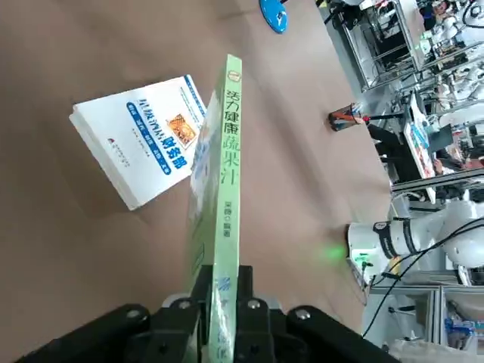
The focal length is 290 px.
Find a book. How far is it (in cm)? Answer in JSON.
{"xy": [140, 132], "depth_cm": 47.7}
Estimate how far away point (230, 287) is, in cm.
13.2
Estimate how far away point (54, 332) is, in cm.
37.2
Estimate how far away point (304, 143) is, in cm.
95.7
